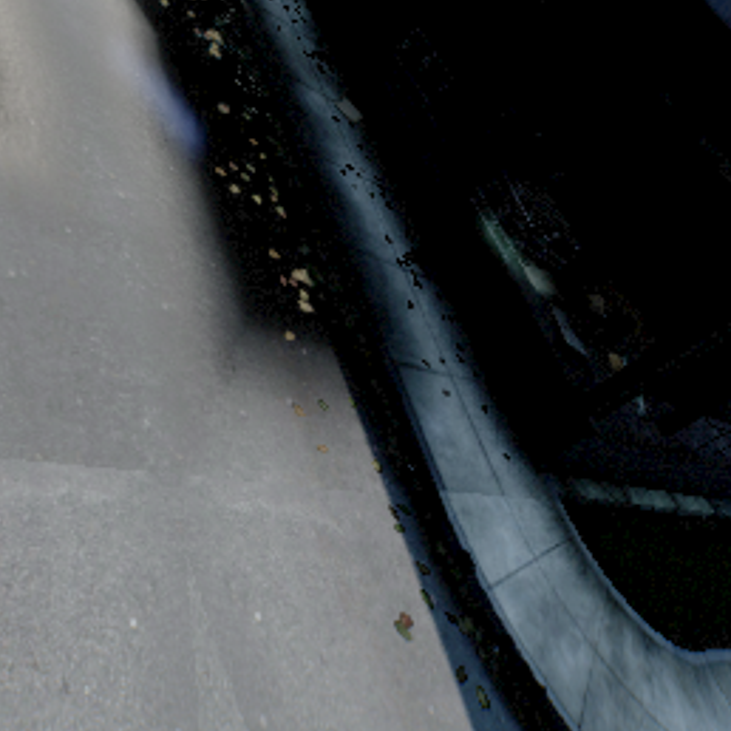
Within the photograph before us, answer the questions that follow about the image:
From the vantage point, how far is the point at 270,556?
8.45m

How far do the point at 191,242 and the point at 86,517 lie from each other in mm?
3861

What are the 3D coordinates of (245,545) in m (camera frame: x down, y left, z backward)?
(1.46, 1.04, -8.28)

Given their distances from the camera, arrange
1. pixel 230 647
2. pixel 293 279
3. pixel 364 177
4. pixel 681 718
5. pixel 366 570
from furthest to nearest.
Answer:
pixel 364 177, pixel 681 718, pixel 293 279, pixel 366 570, pixel 230 647

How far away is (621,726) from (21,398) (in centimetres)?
761

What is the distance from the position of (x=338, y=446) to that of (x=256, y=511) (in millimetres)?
1741

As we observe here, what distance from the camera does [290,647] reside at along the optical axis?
8.07 meters

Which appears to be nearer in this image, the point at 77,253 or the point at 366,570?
the point at 77,253

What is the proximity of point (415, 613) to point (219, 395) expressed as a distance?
9.49ft

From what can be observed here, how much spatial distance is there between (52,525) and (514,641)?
5.39 metres

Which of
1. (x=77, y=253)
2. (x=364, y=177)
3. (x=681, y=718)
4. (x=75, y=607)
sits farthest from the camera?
(x=364, y=177)

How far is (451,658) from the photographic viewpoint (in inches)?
380

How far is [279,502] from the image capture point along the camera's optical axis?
890 cm

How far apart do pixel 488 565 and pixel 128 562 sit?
476cm

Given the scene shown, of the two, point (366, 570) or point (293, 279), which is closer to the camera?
point (366, 570)

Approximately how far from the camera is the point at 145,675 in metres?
6.87

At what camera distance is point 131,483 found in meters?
7.65

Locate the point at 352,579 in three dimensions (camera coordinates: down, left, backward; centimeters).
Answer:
(191, 13, -914)

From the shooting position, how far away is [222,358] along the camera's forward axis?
370 inches

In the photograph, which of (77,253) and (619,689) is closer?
(77,253)

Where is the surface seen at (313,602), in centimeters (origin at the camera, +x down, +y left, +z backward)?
(198, 47, -856)

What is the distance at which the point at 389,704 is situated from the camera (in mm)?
8635

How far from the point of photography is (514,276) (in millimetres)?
13944
